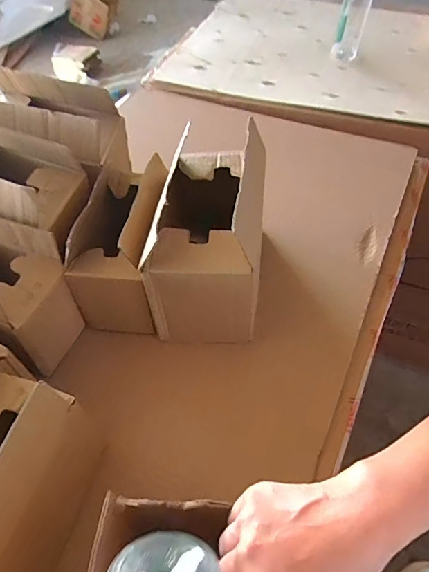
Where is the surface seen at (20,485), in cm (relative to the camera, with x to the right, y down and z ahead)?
(-17.9, 18.4, 38.4)

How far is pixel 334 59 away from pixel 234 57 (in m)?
0.269

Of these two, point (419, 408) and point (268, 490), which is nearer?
point (268, 490)

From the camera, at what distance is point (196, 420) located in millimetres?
695

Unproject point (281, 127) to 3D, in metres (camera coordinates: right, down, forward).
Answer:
(0.145, -0.347, 0.904)

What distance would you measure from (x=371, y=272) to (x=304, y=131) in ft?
1.233

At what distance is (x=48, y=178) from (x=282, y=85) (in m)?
0.694

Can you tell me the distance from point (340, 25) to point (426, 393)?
1154 mm

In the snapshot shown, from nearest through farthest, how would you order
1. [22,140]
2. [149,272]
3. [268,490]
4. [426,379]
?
1. [268,490]
2. [149,272]
3. [22,140]
4. [426,379]

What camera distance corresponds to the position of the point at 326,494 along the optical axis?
27.9cm

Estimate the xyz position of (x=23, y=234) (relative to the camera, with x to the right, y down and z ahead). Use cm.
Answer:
(-23.4, -6.3, 49.8)

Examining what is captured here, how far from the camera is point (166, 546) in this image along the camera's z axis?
0.253 metres

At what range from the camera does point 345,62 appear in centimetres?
111.6

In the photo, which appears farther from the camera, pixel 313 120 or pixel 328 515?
pixel 313 120

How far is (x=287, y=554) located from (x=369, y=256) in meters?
0.513

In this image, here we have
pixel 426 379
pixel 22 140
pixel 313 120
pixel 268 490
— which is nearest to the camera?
pixel 268 490

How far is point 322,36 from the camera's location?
3.893ft

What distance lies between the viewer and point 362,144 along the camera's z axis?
33.67 inches

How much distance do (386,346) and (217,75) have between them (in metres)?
0.974

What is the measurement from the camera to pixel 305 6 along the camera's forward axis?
1317 mm

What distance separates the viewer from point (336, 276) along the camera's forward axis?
0.680m

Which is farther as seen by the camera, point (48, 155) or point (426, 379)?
point (426, 379)

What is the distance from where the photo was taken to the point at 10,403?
0.404 meters
